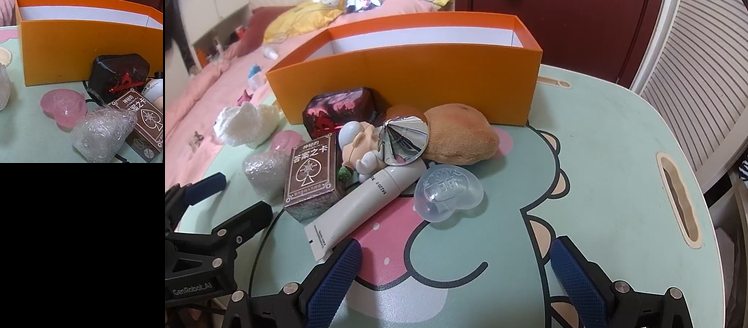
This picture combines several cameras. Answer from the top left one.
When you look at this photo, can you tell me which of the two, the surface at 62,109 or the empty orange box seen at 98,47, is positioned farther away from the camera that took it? empty orange box seen at 98,47
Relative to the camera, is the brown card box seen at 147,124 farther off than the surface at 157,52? no
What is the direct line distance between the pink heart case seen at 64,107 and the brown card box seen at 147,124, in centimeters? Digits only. 6.7
